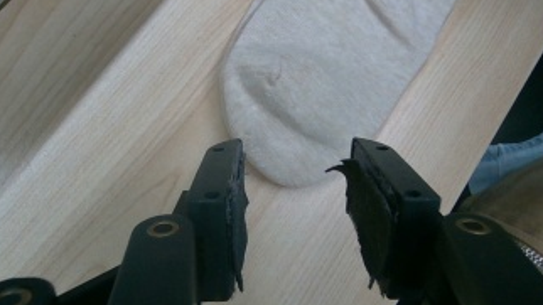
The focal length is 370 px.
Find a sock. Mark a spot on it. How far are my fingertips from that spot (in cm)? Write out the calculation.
Where the fingertips would meet: pixel (302, 199), depth ≈ 11.4 cm
Sock: pixel (329, 51), depth ≈ 18.1 cm
Ahead = object depth - fingertip depth = 18.1 - 11.4 = 6.7 cm
Right of the fingertips ≈ 1.9 cm
Down from the fingertips ≈ -6.9 cm
Straight-line distance = √(ahead² + right² + down²) = √(6.7² + 1.9² + (-6.9)²) = 9.8 cm
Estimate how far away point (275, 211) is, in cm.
17.1
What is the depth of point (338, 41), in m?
0.182
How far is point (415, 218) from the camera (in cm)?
7.8
